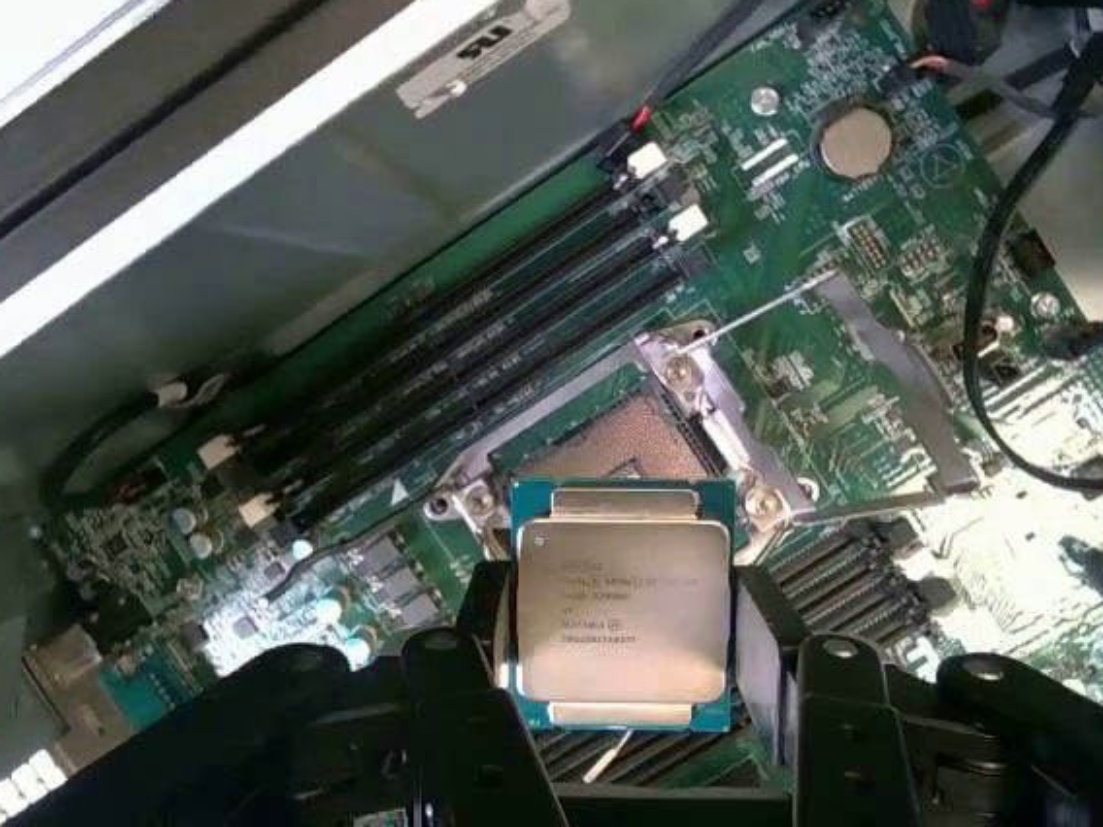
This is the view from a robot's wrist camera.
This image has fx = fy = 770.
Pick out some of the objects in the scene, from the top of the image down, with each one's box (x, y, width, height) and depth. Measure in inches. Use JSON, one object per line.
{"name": "black cable", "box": [955, 45, 121, 75], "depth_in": 9.2}
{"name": "black cable", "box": [930, 58, 126, 62], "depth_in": 7.6}
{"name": "black RAM slot", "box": [291, 239, 363, 242], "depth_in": 9.2}
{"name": "black cable", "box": [39, 392, 120, 121], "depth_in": 7.3}
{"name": "metal CPU socket", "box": [517, 489, 215, 229], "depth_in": 5.5}
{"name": "black RAM slot", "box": [831, 600, 68, 37], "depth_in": 9.0}
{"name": "black RAM slot", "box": [864, 613, 62, 37], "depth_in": 9.0}

